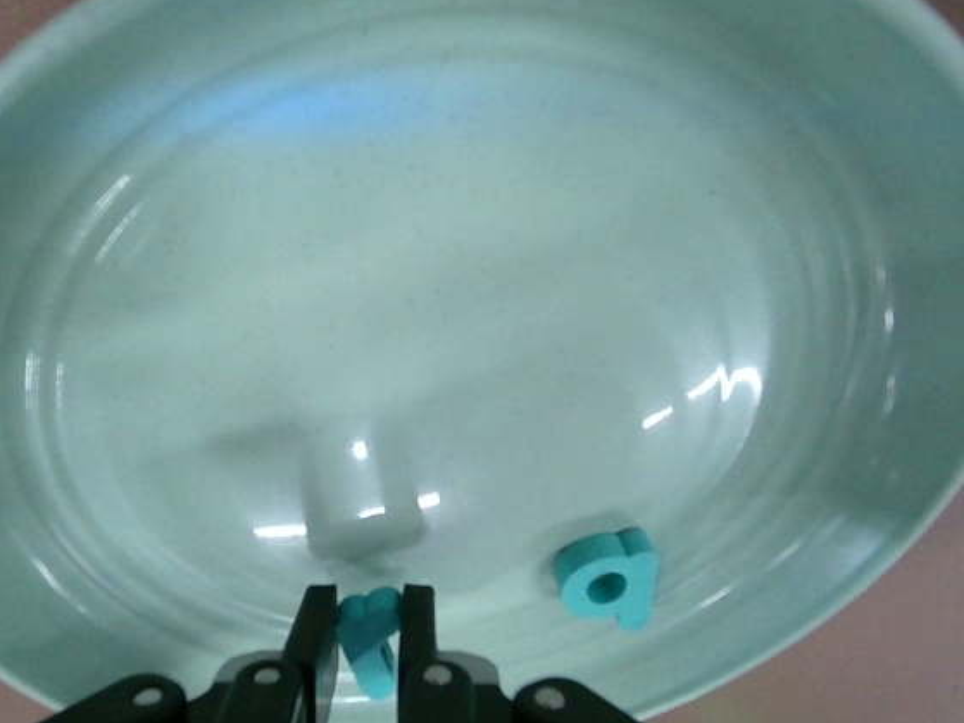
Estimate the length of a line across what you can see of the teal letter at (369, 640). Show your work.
Physical span ≈ 2.4 cm
Edge pixels: (369, 594), (369, 696)
Apparent span = 696 - 594 = 102 px
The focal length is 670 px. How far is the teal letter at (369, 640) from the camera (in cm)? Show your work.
Distance from the camera = focal length · physical span / apparent span = 670 · 2.4 / 102 = 15.8 cm
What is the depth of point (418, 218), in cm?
10.8
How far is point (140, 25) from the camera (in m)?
0.070
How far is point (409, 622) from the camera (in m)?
0.139
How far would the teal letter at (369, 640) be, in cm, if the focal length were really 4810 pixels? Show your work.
Distance from the camera = focal length · physical span / apparent span = 4810 · 2.4 / 102 = 113.2 cm
